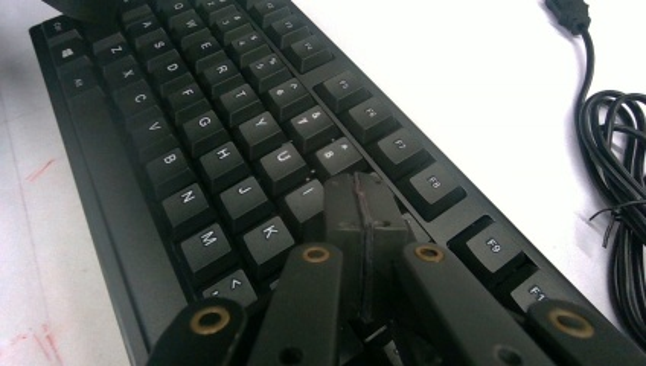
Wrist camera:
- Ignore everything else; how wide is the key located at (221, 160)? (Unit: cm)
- 1.5 cm
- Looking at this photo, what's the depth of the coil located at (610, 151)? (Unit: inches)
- 5.6 in
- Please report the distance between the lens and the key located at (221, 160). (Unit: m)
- 0.127 m
